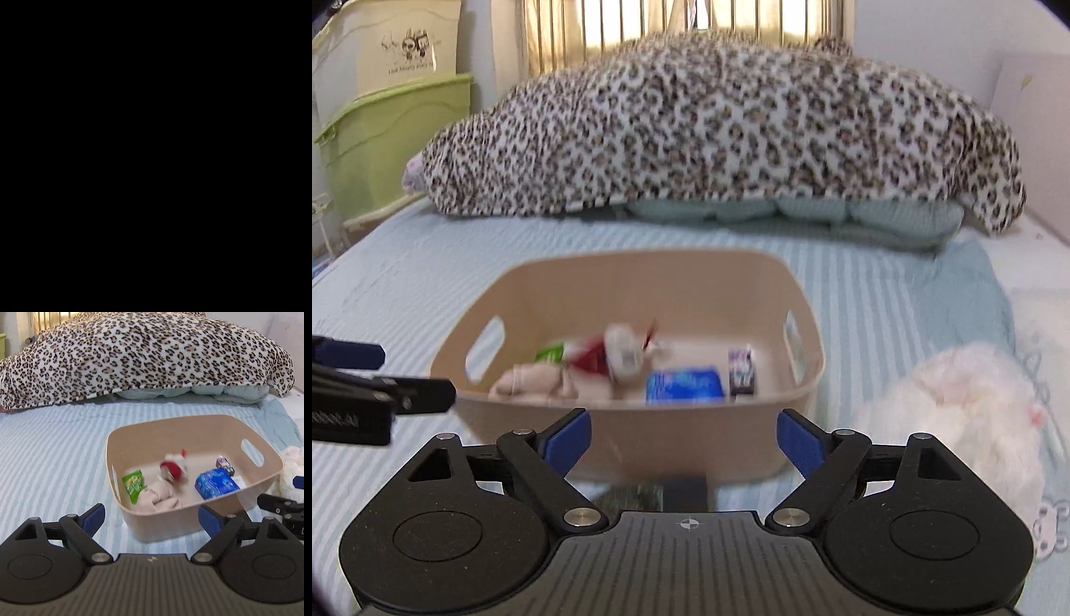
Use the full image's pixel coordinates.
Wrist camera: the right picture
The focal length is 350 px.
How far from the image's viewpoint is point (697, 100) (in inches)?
19.96

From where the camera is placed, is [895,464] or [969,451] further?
[969,451]

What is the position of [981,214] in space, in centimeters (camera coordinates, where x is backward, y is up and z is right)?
(-47.3, 22.6, 55.6)

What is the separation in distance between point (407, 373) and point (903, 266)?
76.8cm

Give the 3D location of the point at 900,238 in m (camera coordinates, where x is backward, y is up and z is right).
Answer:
(-0.576, 0.181, 0.405)

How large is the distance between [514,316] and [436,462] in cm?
31.3

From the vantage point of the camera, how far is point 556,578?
0.041 meters

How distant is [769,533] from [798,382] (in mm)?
233

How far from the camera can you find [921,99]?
1.295ft

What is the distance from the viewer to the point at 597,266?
35.9 centimetres

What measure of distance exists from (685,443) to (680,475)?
4.5 cm

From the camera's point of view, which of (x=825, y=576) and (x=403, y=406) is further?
(x=403, y=406)

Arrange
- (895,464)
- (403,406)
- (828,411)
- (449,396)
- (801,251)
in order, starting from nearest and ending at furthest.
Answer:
1. (895,464)
2. (403,406)
3. (449,396)
4. (828,411)
5. (801,251)

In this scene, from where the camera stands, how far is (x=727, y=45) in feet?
1.798

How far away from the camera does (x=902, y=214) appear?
51.4cm

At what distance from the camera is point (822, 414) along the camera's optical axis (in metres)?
0.312

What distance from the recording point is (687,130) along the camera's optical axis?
52.9cm
